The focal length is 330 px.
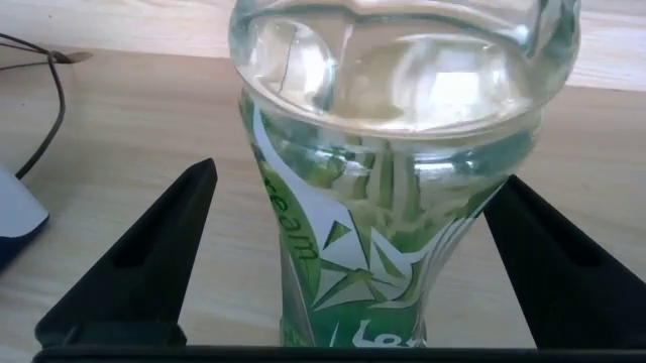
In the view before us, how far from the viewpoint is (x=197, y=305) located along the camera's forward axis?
19.0cm

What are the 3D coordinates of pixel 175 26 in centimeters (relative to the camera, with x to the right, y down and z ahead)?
(-20.7, -21.4, 45.4)

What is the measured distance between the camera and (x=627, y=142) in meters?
0.297

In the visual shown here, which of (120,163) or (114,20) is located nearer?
(120,163)

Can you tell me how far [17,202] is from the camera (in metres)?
0.212

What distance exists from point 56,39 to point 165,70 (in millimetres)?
239

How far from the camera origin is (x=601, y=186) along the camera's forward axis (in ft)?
0.845

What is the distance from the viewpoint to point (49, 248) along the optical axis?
223 mm

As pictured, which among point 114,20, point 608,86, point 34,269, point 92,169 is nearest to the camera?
point 34,269

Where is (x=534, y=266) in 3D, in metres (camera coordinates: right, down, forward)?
(0.057, 0.023, 0.088)

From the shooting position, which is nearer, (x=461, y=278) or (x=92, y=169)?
(x=461, y=278)

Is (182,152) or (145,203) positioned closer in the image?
(145,203)

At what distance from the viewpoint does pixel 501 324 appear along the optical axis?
0.178m

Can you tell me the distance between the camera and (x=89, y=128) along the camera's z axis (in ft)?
1.096

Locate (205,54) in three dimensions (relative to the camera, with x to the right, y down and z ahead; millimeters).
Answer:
(-169, -179, 466)

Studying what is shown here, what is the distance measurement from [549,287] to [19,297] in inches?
10.61

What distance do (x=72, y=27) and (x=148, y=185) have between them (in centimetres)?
40.5

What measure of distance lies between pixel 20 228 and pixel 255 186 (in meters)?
0.158

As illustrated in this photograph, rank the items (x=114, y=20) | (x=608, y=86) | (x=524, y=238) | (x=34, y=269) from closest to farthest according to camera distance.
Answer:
1. (x=524, y=238)
2. (x=34, y=269)
3. (x=608, y=86)
4. (x=114, y=20)

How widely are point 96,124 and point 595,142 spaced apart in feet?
1.591

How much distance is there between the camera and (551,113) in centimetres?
33.5

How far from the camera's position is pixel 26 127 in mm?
336

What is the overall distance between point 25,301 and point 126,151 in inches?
5.81
